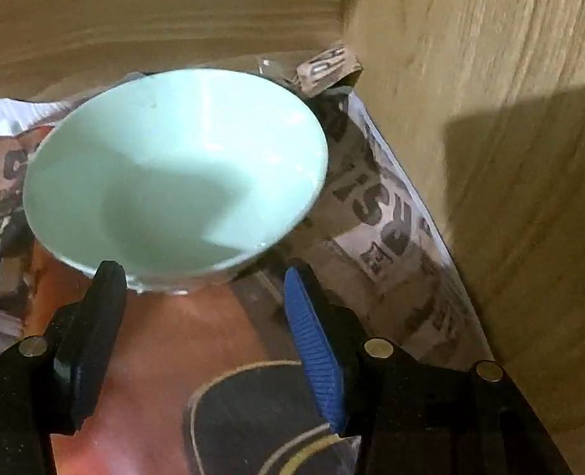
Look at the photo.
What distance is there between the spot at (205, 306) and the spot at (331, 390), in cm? Roughly 11.0 centimetres.
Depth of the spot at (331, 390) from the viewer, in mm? Roughly 82 millimetres.
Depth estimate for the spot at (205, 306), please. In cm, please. Approximately 17.9 centimetres.
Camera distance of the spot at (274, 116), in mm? The spot at (274, 116) sits about 195 millimetres away.
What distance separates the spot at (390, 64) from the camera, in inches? Its depth is about 7.2 inches.
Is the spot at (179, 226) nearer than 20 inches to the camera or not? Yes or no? yes
